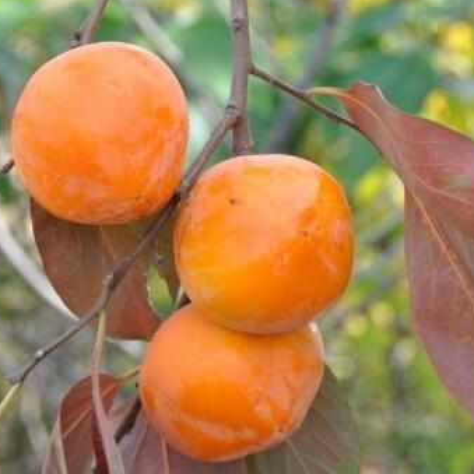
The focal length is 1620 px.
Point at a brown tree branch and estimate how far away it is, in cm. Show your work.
Position in the image: (302, 97)
Edge pixels: (250, 67), (362, 133)
Size in pixels = sqrt((362 - 250)^2 + (133 - 67)^2) = 130 px
Physical size: about 4.7 cm
Depth = focal length * physical size / size in pixels = 1620 * 4.7 / 130 = 58.6 cm
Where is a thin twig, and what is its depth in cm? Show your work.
Position in the image: (136, 253)
Edge pixels: (16, 382), (234, 116)
Size in pixels = sqrt((234 - 16)^2 + (382 - 116)^2) = 344 px
Physical size: about 11.9 cm
Depth = focal length * physical size / size in pixels = 1620 * 11.9 / 344 = 56.0 cm
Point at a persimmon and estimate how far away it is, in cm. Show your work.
Position in the image: (227, 385)
Edge pixels: (140, 389), (320, 379)
Size in pixels = sqrt((320 - 140)^2 + (389 - 379)^2) = 180 px
Physical size: about 6.3 cm
Depth = focal length * physical size / size in pixels = 1620 * 6.3 / 180 = 56.7 cm
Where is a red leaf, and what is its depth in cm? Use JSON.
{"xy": [432, 162], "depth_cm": 56.2}
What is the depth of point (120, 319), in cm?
62.8
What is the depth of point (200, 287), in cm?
54.6
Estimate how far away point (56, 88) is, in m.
0.544
